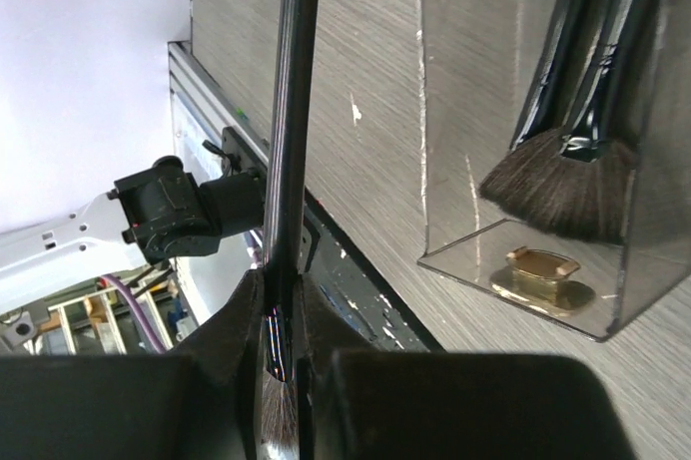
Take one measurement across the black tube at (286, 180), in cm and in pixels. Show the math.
Real size ≈ 1.0 cm
Opposite edges: (267, 179), (303, 181)
Size in pixels = √((303 - 267)² + (181 - 179)²) = 36 px
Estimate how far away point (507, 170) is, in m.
0.20
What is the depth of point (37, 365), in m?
0.03
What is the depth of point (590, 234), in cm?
18.0
